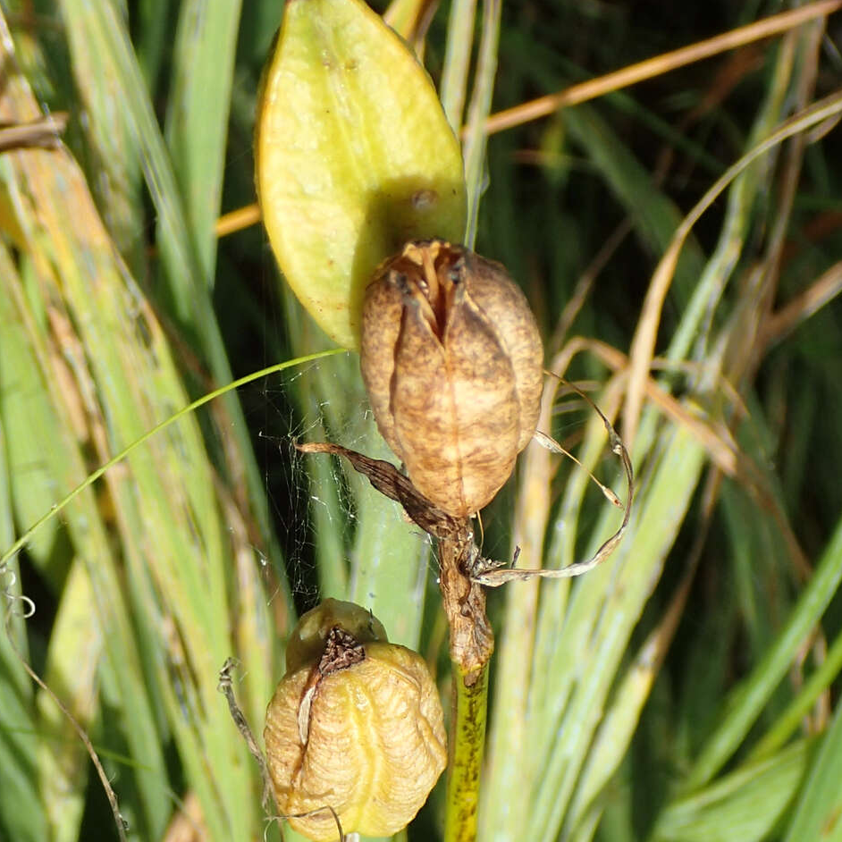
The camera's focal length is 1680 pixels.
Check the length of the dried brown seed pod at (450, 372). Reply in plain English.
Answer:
The length of the dried brown seed pod at (450, 372) is about 31 millimeters.
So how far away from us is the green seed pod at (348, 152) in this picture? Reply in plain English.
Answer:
The camera sees the green seed pod at (348, 152) at a depth of 205 millimeters.
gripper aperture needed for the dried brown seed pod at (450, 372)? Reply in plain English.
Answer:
The physical width of the dried brown seed pod at (450, 372) comes out to 20 millimeters.
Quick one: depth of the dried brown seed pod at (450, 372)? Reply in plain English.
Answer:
In this image, the depth of the dried brown seed pod at (450, 372) is roughly 187 millimeters.
